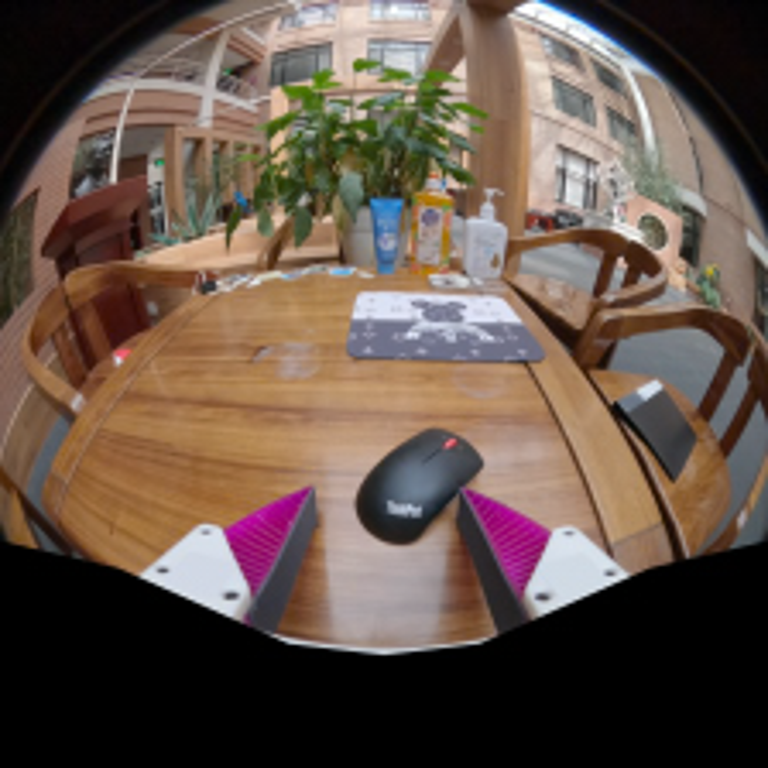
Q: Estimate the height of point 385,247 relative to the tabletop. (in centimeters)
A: 5.8cm
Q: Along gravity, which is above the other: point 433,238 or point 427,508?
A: point 433,238
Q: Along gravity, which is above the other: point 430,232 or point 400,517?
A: point 430,232
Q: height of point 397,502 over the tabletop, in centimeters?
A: 2.3cm
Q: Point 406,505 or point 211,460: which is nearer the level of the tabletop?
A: point 211,460
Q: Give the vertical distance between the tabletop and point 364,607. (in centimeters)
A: 0.0cm
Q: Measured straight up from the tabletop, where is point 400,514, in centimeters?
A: 2.1cm
